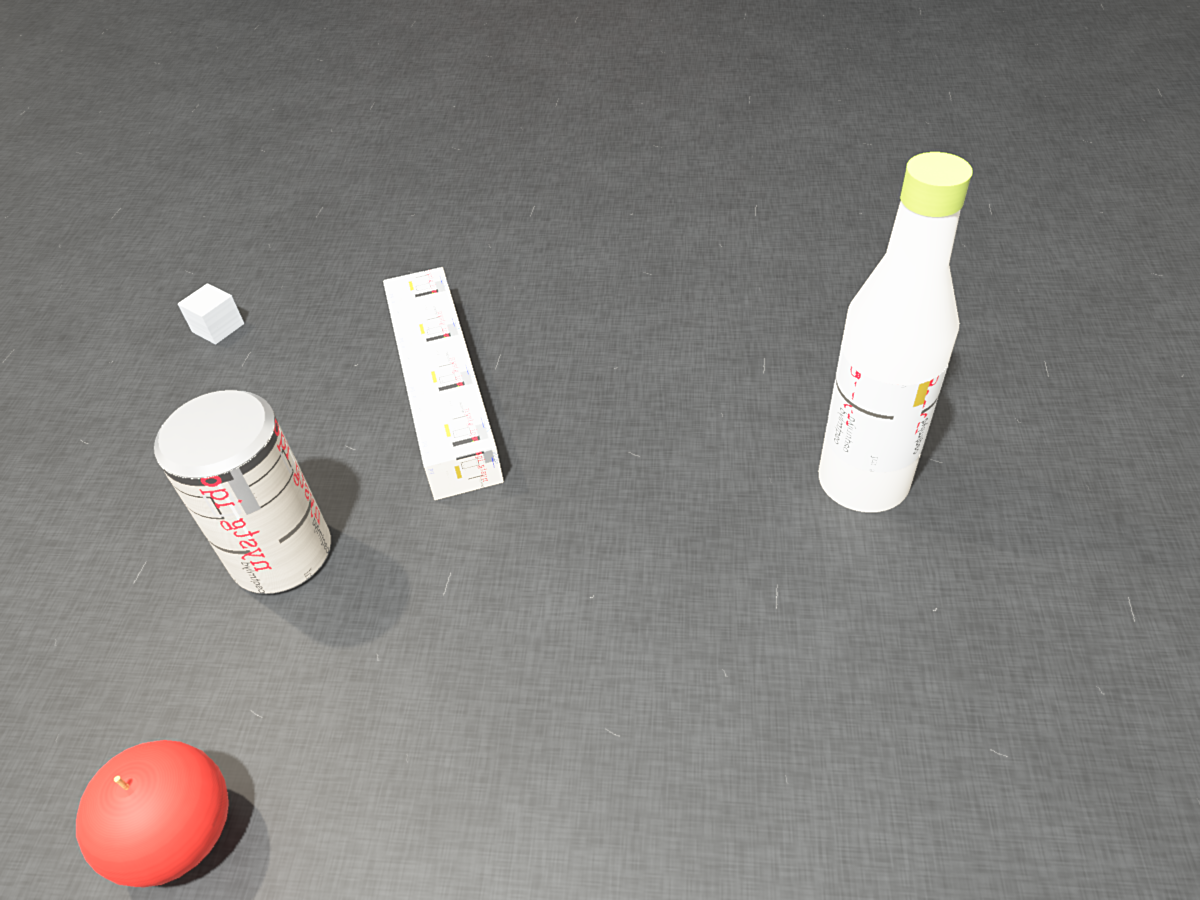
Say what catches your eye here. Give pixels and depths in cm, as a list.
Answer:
- can (244,489): 50.3 cm
- bottle (897,345): 48.8 cm

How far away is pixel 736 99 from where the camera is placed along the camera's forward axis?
37.83 inches

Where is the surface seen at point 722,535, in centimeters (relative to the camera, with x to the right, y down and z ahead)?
(7.9, 5.5, 58.6)

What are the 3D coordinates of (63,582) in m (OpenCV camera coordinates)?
(-0.349, 0.086, 0.592)

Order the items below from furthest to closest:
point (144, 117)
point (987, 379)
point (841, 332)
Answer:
point (144, 117) → point (841, 332) → point (987, 379)

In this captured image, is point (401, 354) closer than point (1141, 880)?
No

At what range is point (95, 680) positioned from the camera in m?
0.542

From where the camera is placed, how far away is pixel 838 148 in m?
0.885

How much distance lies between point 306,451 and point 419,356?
0.106 meters

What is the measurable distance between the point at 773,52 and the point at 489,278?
48.6 centimetres

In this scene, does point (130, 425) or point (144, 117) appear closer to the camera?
point (130, 425)

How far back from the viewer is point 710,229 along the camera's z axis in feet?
2.653

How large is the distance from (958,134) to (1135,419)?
0.387 m

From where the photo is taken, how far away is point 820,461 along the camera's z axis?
60.9cm

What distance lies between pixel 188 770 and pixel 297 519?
0.507 ft

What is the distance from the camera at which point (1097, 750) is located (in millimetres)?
479

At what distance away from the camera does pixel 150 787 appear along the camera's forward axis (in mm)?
432

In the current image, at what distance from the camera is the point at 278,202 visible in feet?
2.888
